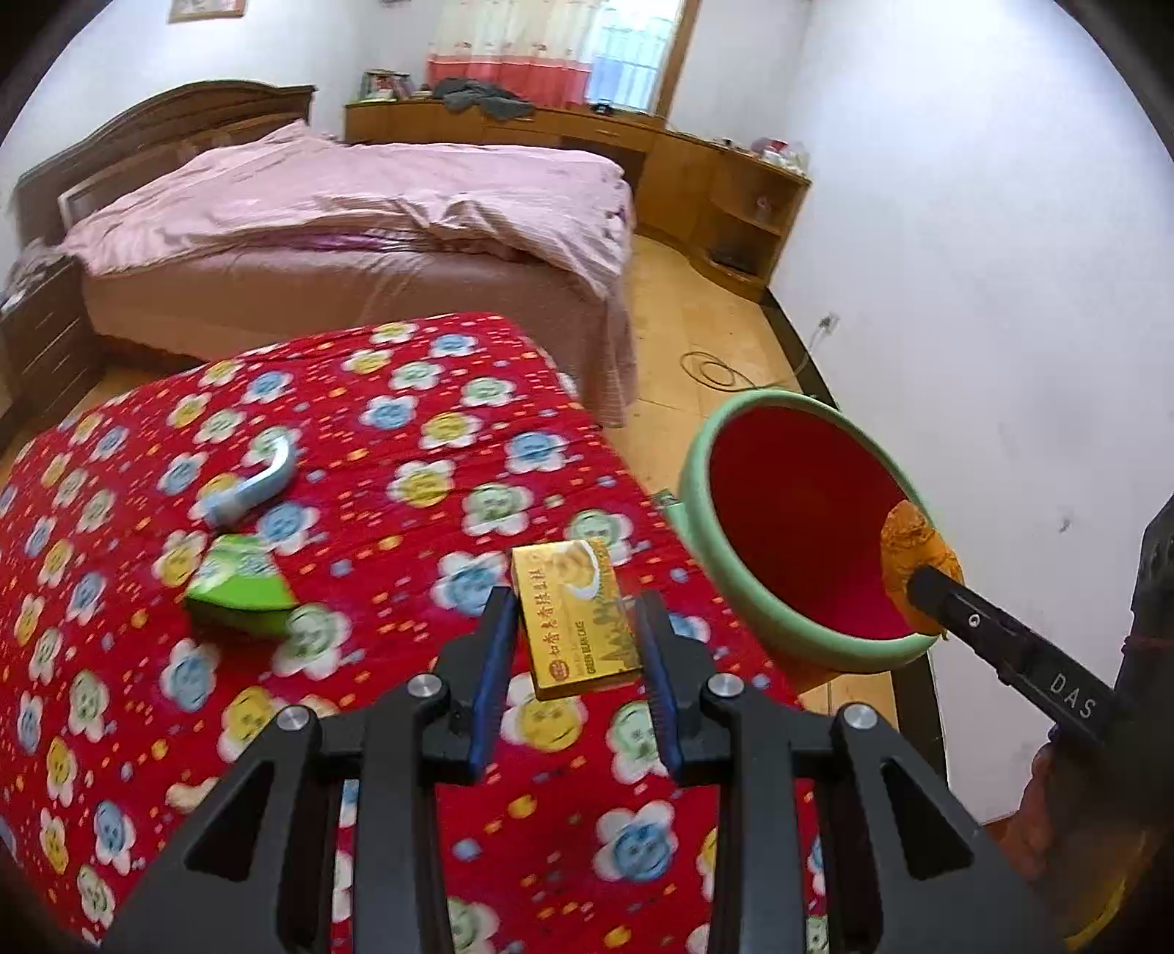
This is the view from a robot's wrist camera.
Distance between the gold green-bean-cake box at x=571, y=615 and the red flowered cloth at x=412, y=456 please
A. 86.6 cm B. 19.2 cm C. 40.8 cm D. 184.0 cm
B
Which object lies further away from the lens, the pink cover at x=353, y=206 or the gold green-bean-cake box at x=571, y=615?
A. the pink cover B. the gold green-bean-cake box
A
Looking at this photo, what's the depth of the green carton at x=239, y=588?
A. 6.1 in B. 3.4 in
A
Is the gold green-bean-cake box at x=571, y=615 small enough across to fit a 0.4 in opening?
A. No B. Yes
A
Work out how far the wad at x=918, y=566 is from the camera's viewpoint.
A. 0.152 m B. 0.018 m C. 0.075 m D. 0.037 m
A
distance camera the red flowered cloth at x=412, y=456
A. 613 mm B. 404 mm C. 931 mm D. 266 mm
D
